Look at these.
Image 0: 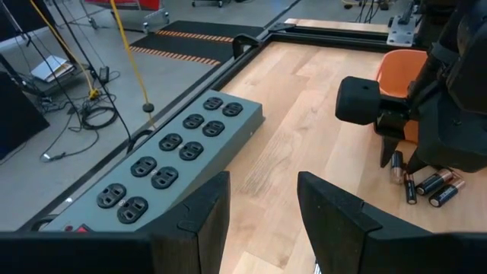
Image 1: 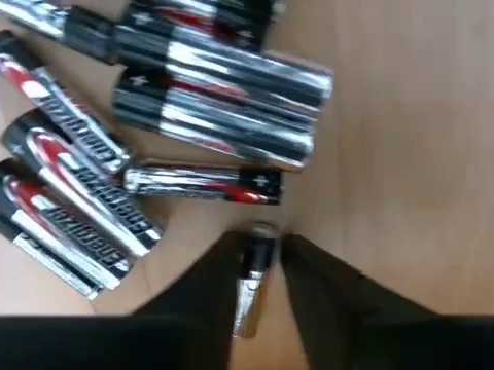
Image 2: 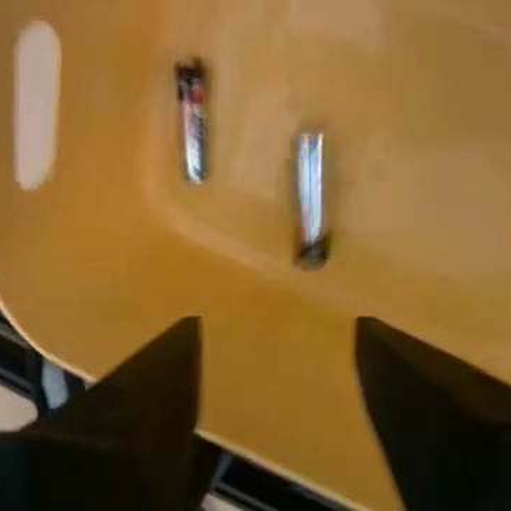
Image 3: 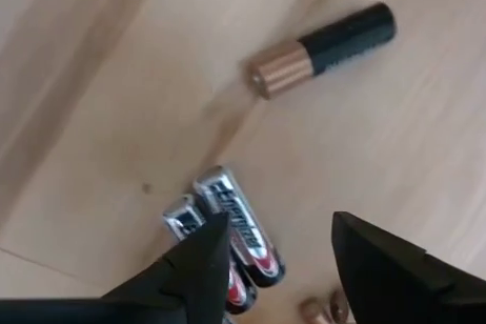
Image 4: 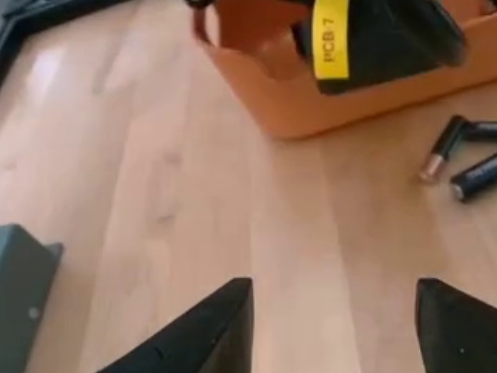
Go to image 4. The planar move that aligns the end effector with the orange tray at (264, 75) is 2.8 centimeters left and 3.4 centimeters up.
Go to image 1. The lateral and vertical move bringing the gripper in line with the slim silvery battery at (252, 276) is 0.6 centimeters left and 0.4 centimeters down.
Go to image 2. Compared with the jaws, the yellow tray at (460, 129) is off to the right.
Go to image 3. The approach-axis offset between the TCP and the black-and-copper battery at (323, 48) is 1.7 centimeters.
